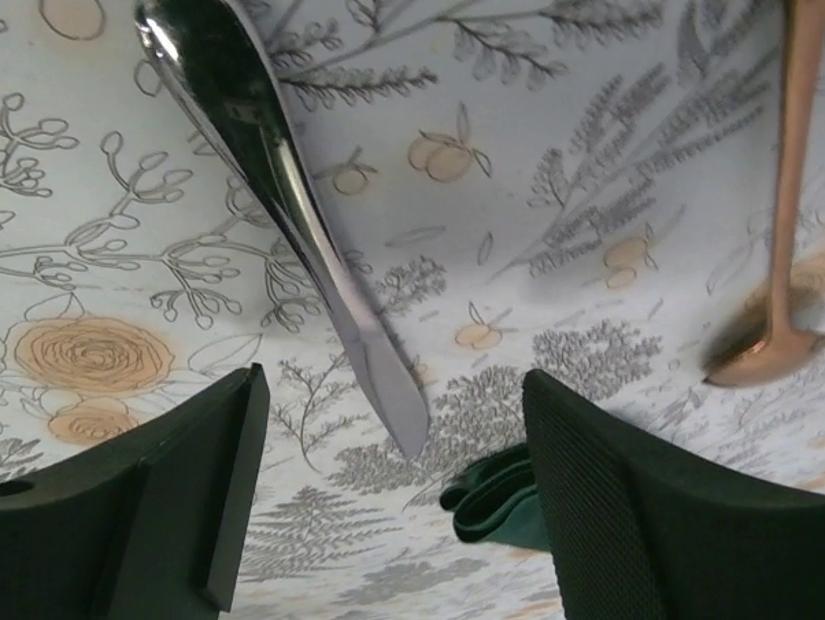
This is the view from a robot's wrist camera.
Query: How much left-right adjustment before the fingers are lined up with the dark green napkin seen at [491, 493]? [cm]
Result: Right by 4.0 cm.
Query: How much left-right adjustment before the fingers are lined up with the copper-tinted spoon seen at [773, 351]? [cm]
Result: Right by 11.9 cm.
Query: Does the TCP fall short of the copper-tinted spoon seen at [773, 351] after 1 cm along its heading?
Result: Yes.
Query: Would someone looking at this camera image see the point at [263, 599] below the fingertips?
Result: Yes.
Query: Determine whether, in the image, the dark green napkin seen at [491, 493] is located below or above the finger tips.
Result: Below.
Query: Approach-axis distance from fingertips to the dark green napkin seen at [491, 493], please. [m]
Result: About 0.012 m.
